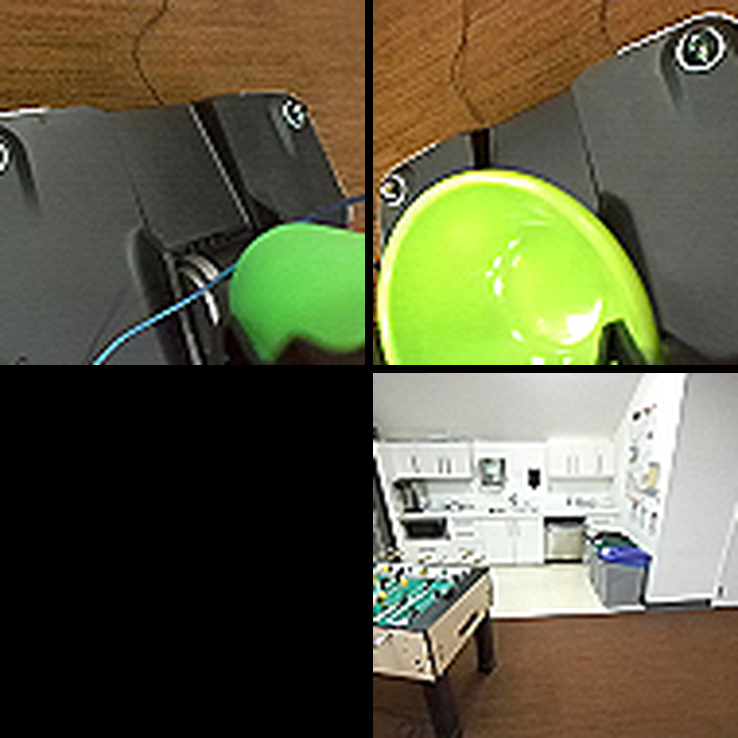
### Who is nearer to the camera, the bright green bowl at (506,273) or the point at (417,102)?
The bright green bowl at (506,273)

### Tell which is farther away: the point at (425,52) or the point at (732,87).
The point at (425,52)

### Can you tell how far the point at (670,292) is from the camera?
15.1 inches

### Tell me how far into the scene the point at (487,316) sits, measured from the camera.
6.3 inches

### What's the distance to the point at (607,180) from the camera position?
17.6 inches

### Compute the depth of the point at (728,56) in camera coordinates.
15.9 inches

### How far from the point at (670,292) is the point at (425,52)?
35.3 inches

